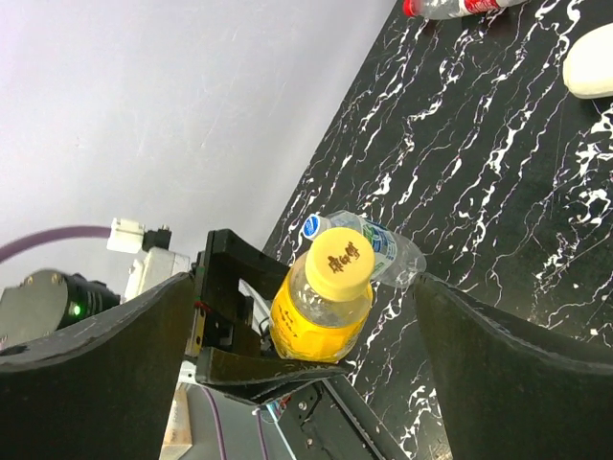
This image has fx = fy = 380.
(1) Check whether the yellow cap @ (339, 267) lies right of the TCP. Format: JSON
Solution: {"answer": true}
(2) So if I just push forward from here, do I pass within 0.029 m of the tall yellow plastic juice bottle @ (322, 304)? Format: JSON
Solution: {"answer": false}
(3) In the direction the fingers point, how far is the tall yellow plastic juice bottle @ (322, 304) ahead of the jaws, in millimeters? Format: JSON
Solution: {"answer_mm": 16}
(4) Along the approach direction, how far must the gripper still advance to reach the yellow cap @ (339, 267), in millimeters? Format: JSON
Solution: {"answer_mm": 15}
